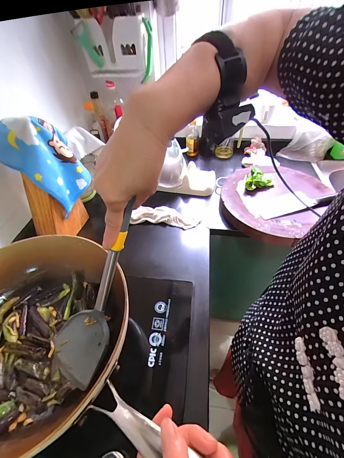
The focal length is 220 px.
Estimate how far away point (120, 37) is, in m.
0.691
